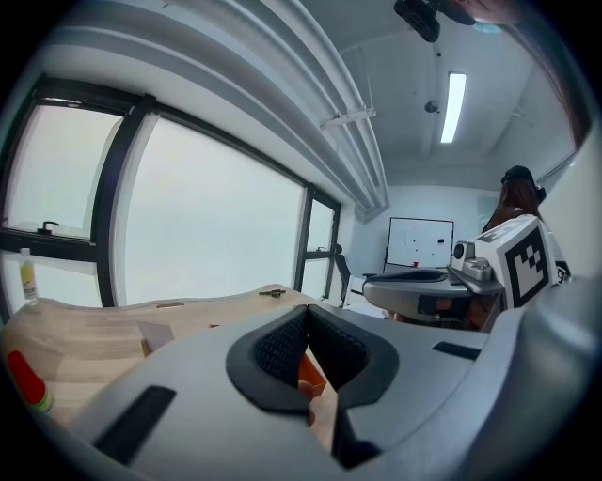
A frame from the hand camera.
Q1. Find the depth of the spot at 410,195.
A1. about 244.5 cm

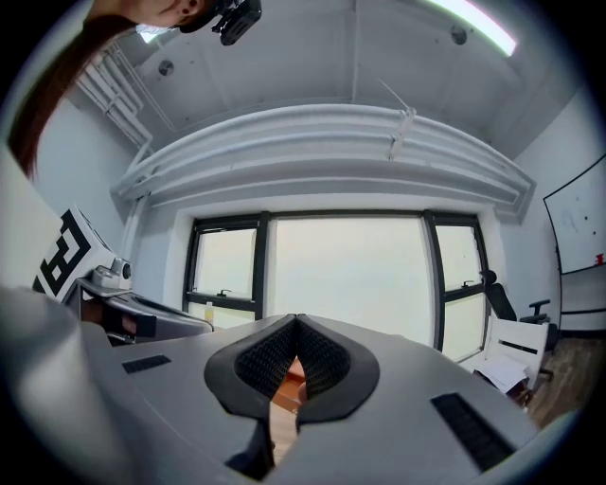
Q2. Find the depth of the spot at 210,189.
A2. about 117.8 cm

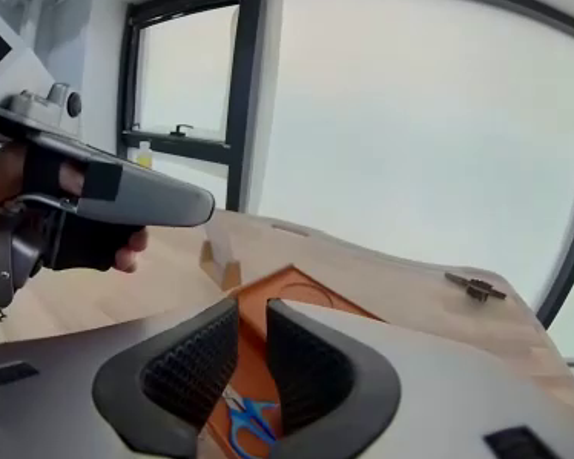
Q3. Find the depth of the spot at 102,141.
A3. about 104.1 cm

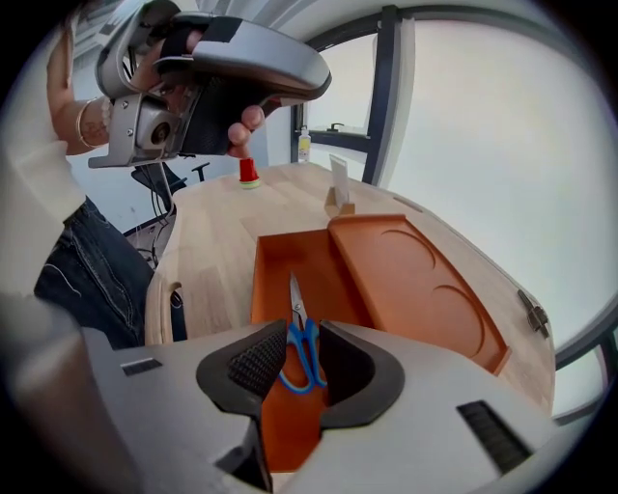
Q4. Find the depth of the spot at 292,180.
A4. about 52.7 cm

